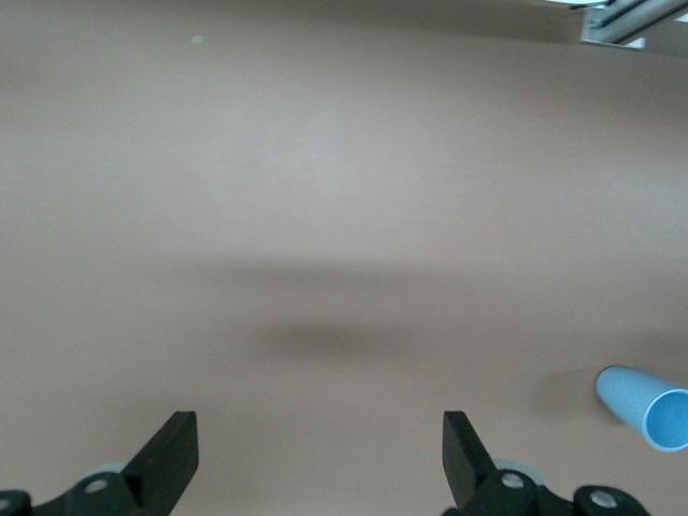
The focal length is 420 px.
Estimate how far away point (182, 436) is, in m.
0.137
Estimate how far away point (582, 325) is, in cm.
57.6
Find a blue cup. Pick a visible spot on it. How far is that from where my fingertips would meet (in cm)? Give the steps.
Where the fingertips would meet: pixel (321, 420), depth ~ 16.4 cm
Blue cup: pixel (646, 402), depth ~ 50.0 cm
Ahead = object depth - fingertip depth = 50.0 - 16.4 = 33.6 cm
Right of the fingertips ~ 37.3 cm
Down from the fingertips ~ 10.7 cm
Straight-line distance = sqrt(ahead**2 + right**2 + down**2) = sqrt(33.6**2 + 37.3**2 + 10.7**2) = 51.3 cm
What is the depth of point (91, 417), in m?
0.539
